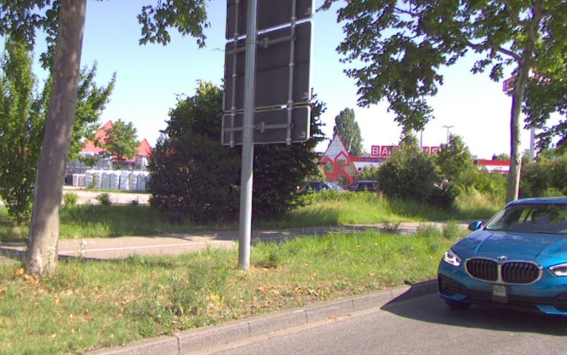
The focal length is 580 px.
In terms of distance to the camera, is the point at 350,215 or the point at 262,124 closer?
the point at 262,124

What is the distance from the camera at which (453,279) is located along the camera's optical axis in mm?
7748

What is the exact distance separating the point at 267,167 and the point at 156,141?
380cm

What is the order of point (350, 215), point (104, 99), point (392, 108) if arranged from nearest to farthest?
point (104, 99) < point (392, 108) < point (350, 215)

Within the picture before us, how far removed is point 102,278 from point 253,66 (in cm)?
394

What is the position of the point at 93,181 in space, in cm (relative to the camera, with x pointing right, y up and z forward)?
(-1662, -30, 4890)

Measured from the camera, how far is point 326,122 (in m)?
21.2

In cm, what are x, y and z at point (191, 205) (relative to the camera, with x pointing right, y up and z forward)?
(-286, -85, 1786)

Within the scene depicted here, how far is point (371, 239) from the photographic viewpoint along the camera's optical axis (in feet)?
43.5

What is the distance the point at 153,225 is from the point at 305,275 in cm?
804

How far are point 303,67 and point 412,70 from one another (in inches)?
491

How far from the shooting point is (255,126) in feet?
30.1

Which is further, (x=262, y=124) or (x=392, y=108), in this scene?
(x=392, y=108)

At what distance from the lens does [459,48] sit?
20211 millimetres

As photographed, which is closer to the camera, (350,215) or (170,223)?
(170,223)

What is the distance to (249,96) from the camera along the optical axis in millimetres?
9123

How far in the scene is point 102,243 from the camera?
1215 centimetres

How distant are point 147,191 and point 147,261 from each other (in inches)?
407

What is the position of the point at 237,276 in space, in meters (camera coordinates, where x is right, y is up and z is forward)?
(-0.66, -1.37, 8.35)

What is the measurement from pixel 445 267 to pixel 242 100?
3.95 m

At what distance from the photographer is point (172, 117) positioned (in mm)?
20288

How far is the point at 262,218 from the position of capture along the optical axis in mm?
19705

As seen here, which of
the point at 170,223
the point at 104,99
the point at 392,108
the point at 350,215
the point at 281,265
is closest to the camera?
the point at 281,265
